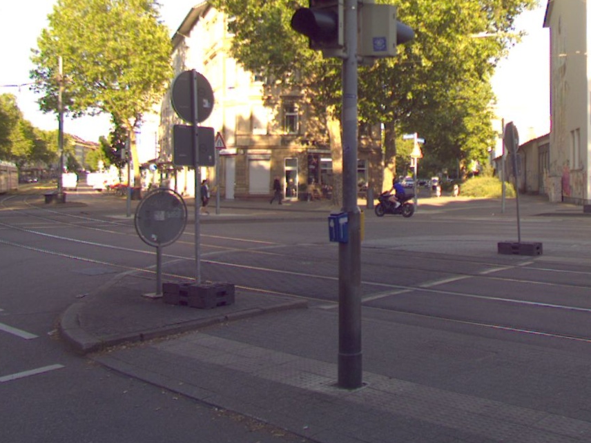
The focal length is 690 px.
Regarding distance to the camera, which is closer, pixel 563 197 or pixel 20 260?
pixel 20 260

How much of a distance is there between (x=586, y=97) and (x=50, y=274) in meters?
29.0

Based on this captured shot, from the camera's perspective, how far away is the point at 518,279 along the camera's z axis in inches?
404

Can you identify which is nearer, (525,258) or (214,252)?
(525,258)

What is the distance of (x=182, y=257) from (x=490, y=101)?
6838cm

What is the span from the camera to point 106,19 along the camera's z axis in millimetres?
53133

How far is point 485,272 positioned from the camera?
11173 mm

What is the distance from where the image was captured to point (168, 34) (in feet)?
194

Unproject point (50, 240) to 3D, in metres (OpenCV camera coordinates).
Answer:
(-6.46, 0.45, 19.10)

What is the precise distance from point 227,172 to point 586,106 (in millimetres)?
25967

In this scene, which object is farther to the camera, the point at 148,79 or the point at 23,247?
the point at 148,79

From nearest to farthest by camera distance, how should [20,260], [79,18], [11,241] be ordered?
1. [20,260]
2. [11,241]
3. [79,18]

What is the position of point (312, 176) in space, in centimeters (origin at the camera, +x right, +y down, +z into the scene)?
(126, -319, 4938)

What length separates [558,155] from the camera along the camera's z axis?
136ft

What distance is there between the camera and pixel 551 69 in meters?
44.4

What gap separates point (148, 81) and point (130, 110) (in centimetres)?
305

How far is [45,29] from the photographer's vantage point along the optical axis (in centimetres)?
5727

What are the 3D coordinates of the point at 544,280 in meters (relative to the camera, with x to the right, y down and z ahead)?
(3.67, 0.85, 9.98)

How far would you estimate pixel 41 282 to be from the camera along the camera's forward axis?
1059cm

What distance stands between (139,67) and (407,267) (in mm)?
43678

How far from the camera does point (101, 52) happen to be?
5344 cm

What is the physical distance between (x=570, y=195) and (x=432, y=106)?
37.0 ft

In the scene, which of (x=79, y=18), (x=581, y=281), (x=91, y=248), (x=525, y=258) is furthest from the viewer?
(x=79, y=18)
